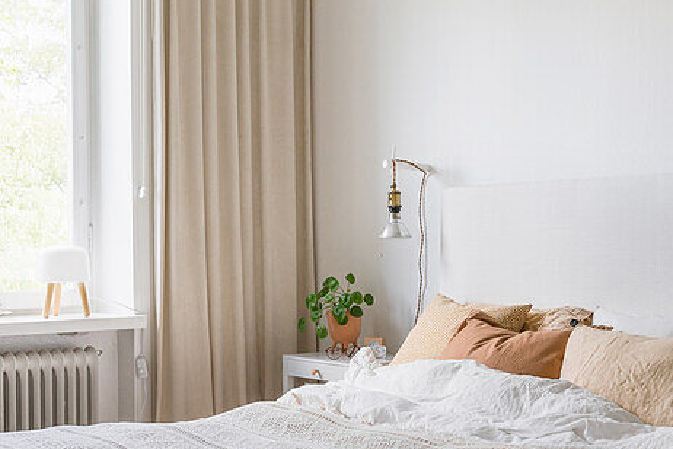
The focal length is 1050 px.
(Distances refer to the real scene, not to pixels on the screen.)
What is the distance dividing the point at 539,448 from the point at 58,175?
275 centimetres

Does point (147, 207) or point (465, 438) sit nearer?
point (465, 438)

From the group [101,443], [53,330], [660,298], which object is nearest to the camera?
[101,443]

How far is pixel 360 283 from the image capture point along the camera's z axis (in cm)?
447

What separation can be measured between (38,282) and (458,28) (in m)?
1.97

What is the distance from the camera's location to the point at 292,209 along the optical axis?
4592mm

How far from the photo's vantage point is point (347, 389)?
3.14 meters

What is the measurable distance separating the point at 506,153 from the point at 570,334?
99 cm

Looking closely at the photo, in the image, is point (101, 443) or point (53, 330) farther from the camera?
point (53, 330)

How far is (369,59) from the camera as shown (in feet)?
14.7

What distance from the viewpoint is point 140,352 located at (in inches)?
167

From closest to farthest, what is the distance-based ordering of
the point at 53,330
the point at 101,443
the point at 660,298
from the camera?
the point at 101,443, the point at 660,298, the point at 53,330

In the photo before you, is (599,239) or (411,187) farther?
(411,187)

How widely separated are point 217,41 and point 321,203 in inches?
32.7

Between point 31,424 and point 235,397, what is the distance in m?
0.83

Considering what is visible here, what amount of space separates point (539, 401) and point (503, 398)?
0.12 meters

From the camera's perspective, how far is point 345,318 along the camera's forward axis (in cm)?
417

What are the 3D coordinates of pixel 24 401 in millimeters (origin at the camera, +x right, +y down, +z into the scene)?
(-1209, 687, 4017)

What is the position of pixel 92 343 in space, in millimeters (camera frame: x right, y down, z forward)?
(-1009, 493, 4309)

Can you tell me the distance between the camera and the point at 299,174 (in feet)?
15.3

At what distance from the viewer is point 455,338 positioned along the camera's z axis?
128 inches

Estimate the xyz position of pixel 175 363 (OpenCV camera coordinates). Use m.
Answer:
(-0.65, 0.57, 4.23)

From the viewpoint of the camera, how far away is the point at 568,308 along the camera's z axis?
3322 millimetres
